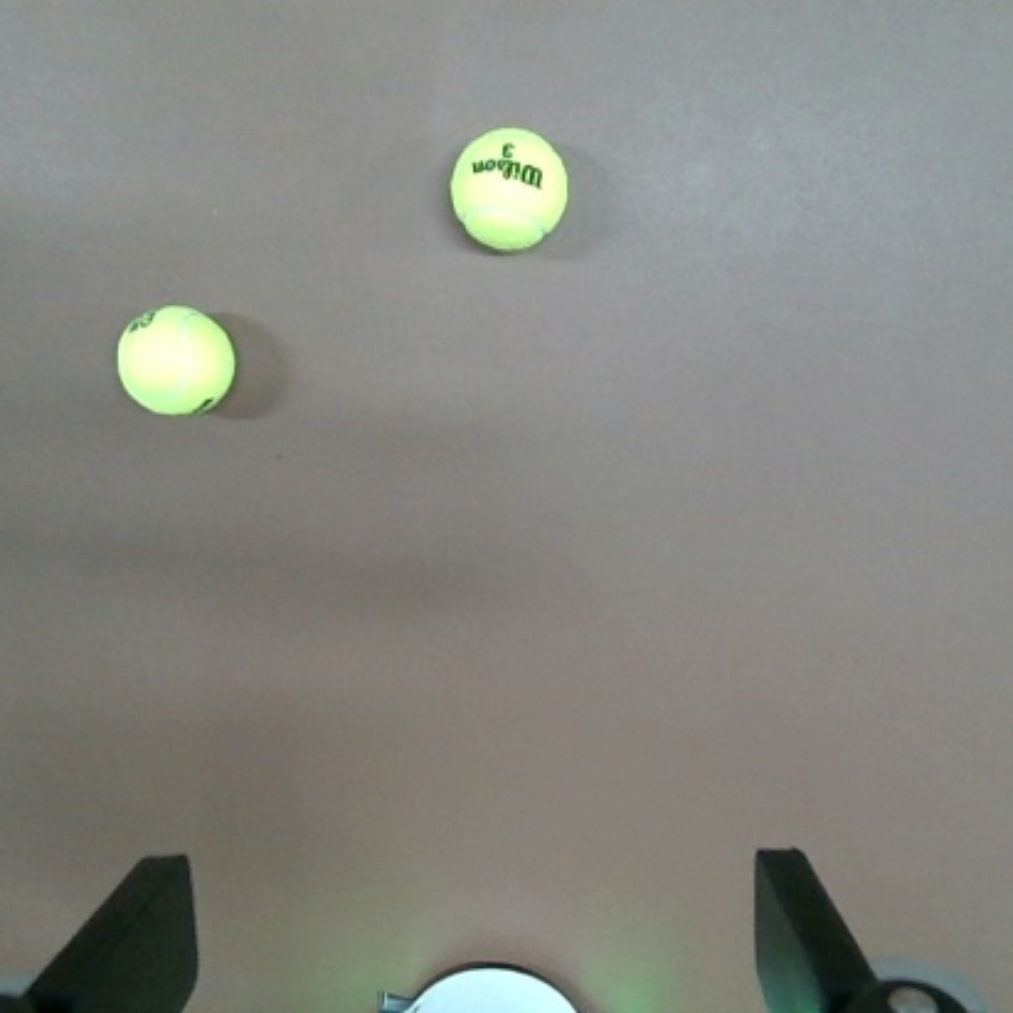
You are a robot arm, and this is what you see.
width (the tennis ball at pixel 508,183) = 0.07m
